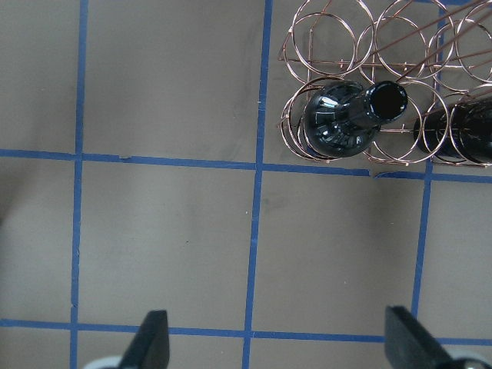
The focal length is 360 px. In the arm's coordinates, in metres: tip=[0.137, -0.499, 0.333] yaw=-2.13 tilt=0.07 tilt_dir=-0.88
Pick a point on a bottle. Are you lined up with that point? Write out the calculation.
Bottle: at (344, 117)
Where the gripper would land: (252, 220)
Gap right in the image ≈ 0.072 m
Gap up in the image ≈ 0.109 m
Image right, in the arm's axes = (cos(yaw), sin(yaw)) = (cos(-2.13), sin(-2.13)) = (-0.531, -0.848)
Image up, in the arm's axes = (-sin(yaw), cos(yaw)) = (0.848, -0.531)
Move = gap right · image right + gap up · image up = 0.072 · (-0.531, -0.848) + 0.109 · (0.848, -0.531) = (0.054, -0.119) m
Target = tip + move = (0.137, -0.499) + (0.054, -0.119) = (0.191, -0.618) m
Length of the move = √(0.054² + (-0.119)²) = 0.131 m
Lined up (within 0.02 m)? 0.131 ≥ 0.02, so no
